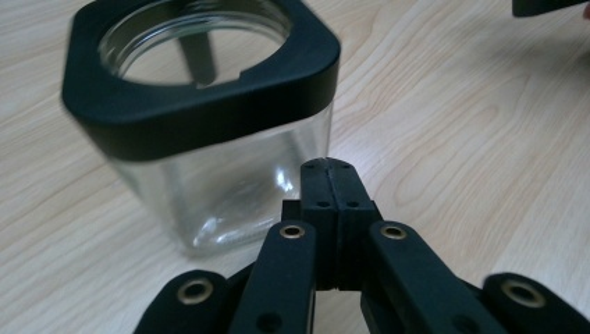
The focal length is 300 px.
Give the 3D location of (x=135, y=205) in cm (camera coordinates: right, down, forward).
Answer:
(-10.6, 2.5, 19.9)

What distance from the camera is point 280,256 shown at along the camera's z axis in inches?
2.59

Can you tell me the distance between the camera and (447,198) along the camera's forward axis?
0.703 ft

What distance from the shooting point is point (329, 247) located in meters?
0.09

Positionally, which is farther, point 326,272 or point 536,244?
point 536,244

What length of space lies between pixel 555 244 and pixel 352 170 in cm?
17.0

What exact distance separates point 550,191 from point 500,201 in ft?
0.14

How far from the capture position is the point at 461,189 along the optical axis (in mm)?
219

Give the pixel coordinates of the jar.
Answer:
[210, 139]

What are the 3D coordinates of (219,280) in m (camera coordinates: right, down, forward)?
(-0.015, 0.023, 0.061)

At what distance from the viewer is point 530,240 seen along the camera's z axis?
196 millimetres

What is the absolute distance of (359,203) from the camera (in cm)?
8.7

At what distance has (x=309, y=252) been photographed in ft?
0.22

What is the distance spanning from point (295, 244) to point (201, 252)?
0.432ft

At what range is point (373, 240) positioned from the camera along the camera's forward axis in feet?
0.24

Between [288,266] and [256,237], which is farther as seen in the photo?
[256,237]

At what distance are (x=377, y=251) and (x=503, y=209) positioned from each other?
18.9 centimetres

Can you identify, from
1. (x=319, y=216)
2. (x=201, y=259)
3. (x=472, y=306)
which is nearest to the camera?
(x=472, y=306)
